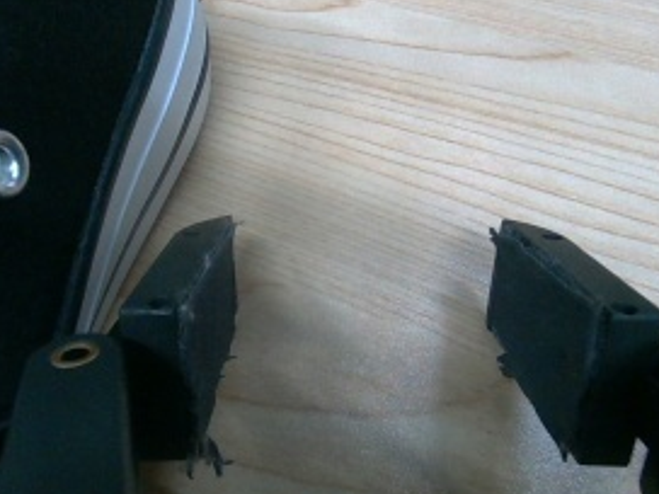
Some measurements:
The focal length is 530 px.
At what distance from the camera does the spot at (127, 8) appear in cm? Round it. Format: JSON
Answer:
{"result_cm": 9}
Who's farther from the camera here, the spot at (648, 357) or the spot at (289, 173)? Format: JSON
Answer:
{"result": "spot at (289, 173)"}
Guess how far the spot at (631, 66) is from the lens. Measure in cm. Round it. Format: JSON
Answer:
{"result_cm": 15}
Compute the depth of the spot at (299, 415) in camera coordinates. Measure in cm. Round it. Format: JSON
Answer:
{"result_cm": 10}
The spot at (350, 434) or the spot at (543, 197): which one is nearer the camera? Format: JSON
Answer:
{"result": "spot at (350, 434)"}
